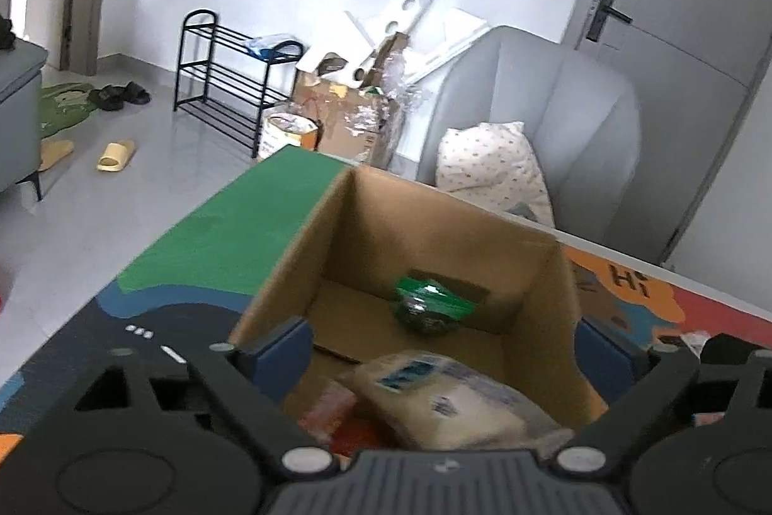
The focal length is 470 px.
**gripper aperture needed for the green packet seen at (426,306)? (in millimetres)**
49 mm

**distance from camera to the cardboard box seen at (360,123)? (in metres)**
1.829 m

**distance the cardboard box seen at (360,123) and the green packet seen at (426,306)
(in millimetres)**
1603 mm

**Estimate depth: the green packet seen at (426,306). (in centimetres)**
31.5 cm

